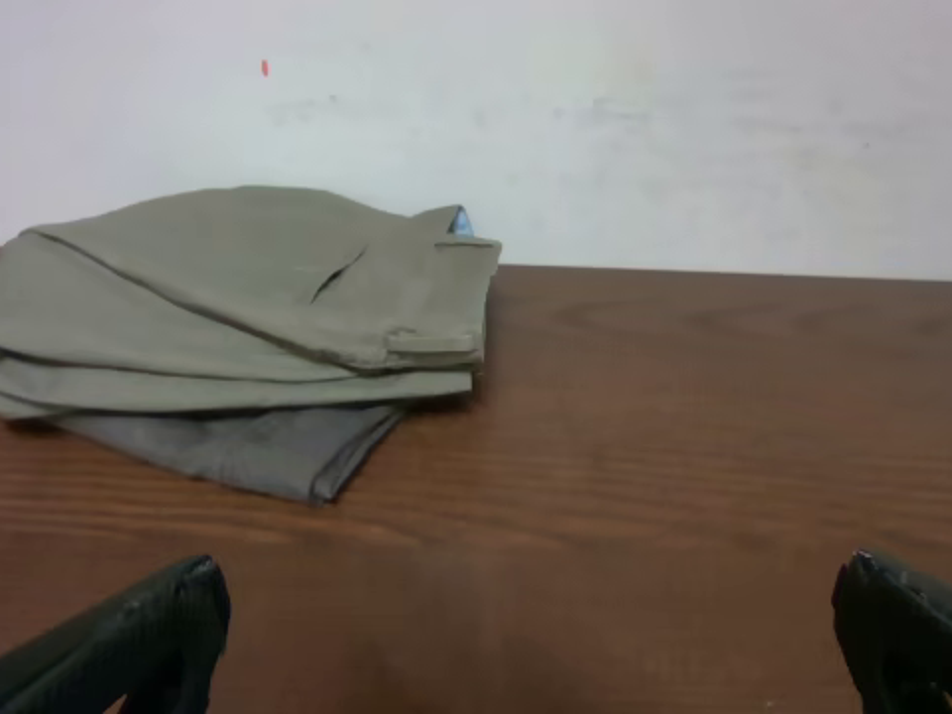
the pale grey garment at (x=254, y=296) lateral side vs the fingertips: left
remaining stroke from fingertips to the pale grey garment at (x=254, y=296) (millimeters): 300
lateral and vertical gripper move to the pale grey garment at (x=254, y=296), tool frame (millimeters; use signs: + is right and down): -171, 67
